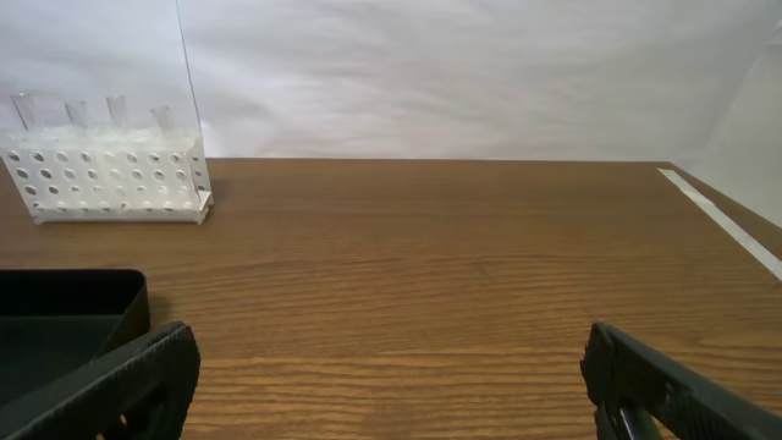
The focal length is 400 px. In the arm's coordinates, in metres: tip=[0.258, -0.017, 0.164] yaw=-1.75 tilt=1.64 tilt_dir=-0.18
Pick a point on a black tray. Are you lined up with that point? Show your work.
Black tray: at (75, 312)
Where the gripper would land, going straight down: below the image
Gap right in the image ≈ -0.261 m
Gap up in the image ≈ 0.154 m
Image right, in the arm's axes = (cos(yaw), sin(yaw)) = (cos(-1.75), sin(-1.75)) = (-0.178, -0.984)
Image up, in the arm's axes = (-sin(yaw), cos(yaw)) = (0.984, -0.178)
Move = gap right · image right + gap up · image up = -0.261 · (-0.178, -0.984) + 0.154 · (0.984, -0.178) = (0.198, 0.229) m
Target = tip + move = (0.258, -0.017) + (0.198, 0.229) = (0.456, 0.212) m
Distance to move = √(0.198² + 0.229²) = 0.303 m
Lined up (within 0.02 m)? 0.303 ≥ 0.02, so no
